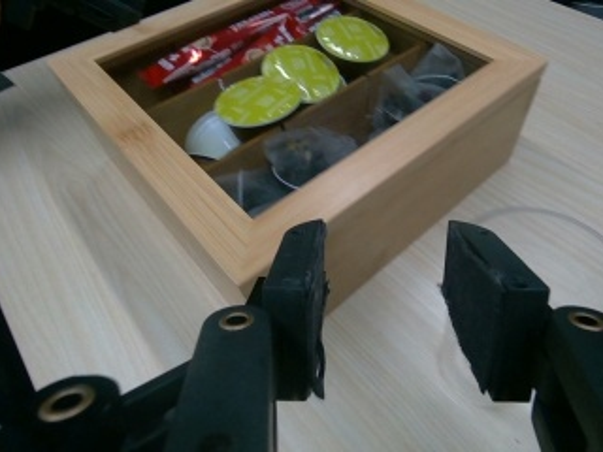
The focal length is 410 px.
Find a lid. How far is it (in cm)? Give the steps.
Position in the image: (351, 38)
Edge pixels: (316, 33), (389, 45)
Span in pixels = sqrt((389 - 316)^2 + (45 - 33)^2) = 74 px
True span ≈ 5.3 cm
Distance = focal length * true span / span in pixels = 410 * 5.3 / 74 = 29.4 cm
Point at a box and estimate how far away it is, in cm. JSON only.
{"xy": [385, 193], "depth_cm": 20.5}
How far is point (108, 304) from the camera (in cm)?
25.5
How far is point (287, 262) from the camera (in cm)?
8.2
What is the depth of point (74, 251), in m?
0.279
